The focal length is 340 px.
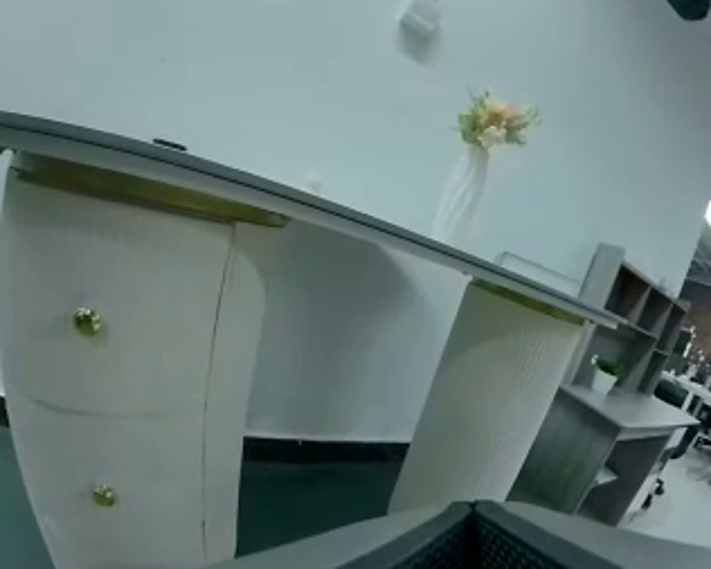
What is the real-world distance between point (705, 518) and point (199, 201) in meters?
3.078

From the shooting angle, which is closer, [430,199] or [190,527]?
[190,527]

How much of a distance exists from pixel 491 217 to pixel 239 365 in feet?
2.800

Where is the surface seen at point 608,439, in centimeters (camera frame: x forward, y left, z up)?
(90.1, -88.1, -55.0)

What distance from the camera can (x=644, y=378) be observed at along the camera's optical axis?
141.1cm

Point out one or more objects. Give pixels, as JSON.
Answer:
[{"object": "drawer cabinet", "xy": [111, 378]}]

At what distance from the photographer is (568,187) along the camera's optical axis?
1072 mm

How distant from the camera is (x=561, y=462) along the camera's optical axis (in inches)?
42.01

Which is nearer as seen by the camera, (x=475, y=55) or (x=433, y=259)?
(x=433, y=259)

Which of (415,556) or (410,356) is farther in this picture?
(410,356)

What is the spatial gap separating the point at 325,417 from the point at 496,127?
35.71 inches

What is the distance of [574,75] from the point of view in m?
0.973

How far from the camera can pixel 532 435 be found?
0.649 metres

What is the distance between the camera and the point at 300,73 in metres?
0.817

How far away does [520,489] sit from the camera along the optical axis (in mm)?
1147

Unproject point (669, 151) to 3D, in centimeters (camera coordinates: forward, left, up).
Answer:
(118.1, -144.3, 74.3)

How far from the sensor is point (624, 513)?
111.4 centimetres

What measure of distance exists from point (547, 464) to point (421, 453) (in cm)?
82.0
